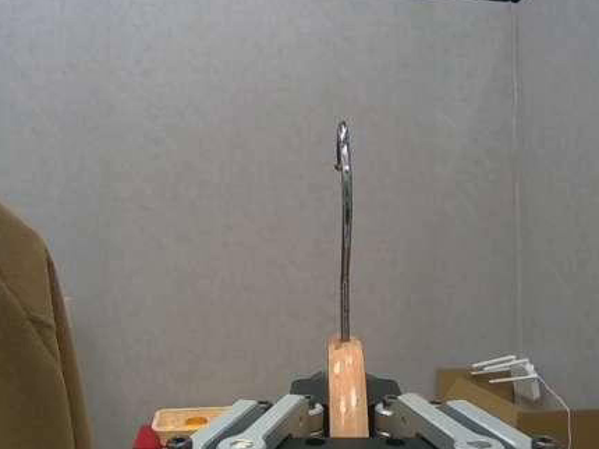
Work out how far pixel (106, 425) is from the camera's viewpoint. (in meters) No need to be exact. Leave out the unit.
1.9
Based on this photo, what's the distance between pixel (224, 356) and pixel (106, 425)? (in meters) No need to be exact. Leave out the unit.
0.5
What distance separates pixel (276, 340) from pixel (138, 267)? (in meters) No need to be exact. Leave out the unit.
0.5
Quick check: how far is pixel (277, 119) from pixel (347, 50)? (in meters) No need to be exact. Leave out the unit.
0.4
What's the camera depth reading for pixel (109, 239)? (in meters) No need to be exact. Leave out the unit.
1.9
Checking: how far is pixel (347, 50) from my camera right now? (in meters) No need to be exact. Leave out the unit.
2.0
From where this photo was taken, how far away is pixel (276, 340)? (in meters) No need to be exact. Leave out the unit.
1.9
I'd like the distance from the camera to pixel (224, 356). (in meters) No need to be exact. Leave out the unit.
1.9
